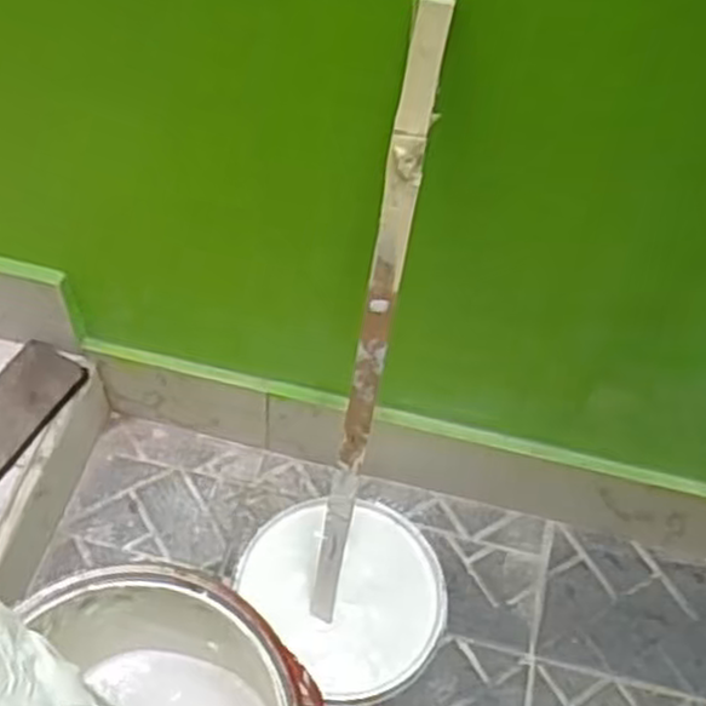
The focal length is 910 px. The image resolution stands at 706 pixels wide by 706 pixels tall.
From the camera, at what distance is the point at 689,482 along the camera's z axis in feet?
2.235

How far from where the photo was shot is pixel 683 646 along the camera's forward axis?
71.1cm

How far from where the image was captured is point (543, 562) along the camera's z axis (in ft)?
2.433

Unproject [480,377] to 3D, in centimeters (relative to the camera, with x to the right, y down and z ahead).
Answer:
(9.0, 1.7, 64.9)

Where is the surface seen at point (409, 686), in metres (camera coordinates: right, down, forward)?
(0.043, 0.249, 0.675)

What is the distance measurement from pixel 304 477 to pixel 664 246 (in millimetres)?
372

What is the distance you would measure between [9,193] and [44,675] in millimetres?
483

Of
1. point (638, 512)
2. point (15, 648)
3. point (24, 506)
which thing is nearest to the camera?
point (15, 648)

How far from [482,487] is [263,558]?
0.184 meters

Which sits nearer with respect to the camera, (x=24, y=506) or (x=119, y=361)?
(x=24, y=506)

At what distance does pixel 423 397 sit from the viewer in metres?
0.680

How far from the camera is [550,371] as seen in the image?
2.024 feet

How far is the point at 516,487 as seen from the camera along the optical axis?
0.719 m

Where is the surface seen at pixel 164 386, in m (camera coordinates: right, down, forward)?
(-0.153, 0.027, 0.734)

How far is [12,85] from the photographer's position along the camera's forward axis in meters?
0.714

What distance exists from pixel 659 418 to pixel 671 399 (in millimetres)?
26

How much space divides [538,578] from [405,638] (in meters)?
0.123

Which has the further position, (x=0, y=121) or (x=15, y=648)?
(x=0, y=121)

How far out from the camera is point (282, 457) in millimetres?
778

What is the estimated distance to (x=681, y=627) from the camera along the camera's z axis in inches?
28.33

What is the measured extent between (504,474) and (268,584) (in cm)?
20.5

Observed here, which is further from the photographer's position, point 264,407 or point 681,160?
point 264,407

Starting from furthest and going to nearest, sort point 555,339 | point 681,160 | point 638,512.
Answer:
point 638,512 → point 555,339 → point 681,160
